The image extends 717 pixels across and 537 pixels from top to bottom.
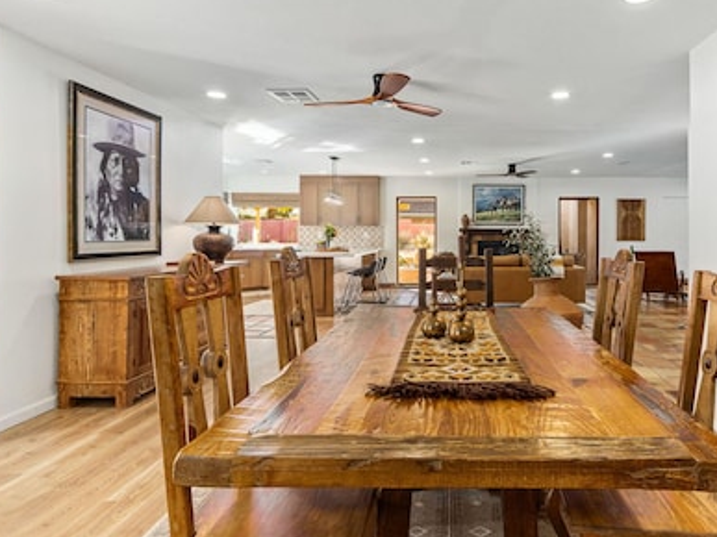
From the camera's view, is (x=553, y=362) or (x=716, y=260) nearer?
(x=553, y=362)

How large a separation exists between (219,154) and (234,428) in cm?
527

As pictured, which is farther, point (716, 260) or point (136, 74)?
point (136, 74)

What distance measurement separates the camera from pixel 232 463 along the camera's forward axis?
3.30 ft

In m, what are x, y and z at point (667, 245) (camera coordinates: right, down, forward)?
(6.58, -0.49, 10.09)

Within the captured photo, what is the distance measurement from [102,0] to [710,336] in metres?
3.15

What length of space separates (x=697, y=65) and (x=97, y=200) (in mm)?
4303

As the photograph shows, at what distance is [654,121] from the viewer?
500 centimetres

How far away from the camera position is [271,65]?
378 centimetres

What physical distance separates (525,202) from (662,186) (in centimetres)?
295

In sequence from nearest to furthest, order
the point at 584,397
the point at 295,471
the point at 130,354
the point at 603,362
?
the point at 295,471, the point at 584,397, the point at 603,362, the point at 130,354

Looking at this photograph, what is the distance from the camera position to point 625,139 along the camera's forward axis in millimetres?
6027

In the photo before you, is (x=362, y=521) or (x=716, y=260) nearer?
(x=362, y=521)

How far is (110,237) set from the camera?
4429 millimetres

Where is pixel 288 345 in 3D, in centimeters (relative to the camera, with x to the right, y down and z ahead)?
(-26, 30, 216)

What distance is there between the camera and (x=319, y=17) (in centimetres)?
291

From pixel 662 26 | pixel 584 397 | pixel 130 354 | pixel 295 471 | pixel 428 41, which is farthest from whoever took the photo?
pixel 130 354

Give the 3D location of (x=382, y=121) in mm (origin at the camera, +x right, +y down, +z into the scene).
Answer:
(285, -1546, 5448)

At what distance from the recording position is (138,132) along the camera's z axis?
467 centimetres

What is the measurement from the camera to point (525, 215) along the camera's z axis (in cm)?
1027

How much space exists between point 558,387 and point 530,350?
0.45m

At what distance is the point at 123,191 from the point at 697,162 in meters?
4.25

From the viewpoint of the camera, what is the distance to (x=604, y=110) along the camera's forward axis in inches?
184
